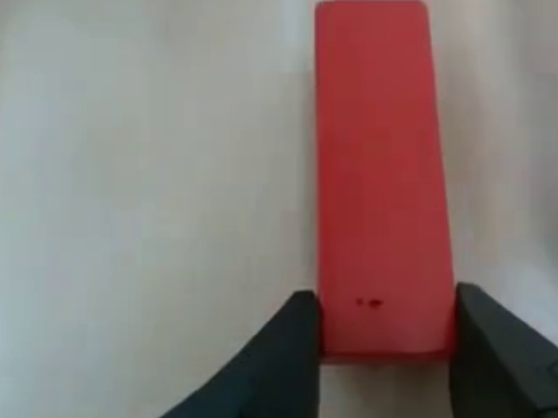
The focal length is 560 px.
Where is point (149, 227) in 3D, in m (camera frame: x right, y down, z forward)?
(-0.025, 0.004, 0.113)

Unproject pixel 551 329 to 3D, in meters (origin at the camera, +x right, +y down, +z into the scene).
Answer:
(0.048, 0.021, 0.094)

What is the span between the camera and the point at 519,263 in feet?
0.323

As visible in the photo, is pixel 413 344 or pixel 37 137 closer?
pixel 413 344

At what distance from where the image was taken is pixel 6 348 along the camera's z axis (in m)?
0.112

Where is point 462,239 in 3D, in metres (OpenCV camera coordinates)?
(0.034, 0.006, 0.102)

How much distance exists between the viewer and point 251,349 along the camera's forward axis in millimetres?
79

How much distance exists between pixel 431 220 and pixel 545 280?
2.4 centimetres

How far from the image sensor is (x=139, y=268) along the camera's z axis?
0.363 feet

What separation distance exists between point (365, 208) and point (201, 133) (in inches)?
1.55

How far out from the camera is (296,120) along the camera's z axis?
115 mm

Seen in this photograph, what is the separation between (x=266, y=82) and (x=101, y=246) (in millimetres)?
47

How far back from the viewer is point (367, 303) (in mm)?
94

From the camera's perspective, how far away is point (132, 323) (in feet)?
0.350

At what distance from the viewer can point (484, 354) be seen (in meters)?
0.076

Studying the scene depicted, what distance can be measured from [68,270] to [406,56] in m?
0.078

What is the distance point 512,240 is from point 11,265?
9.8cm

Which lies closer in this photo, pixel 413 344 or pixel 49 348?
pixel 413 344

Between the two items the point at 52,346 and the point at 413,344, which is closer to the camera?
the point at 413,344

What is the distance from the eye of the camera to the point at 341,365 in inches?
3.74

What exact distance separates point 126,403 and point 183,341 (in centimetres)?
1.5
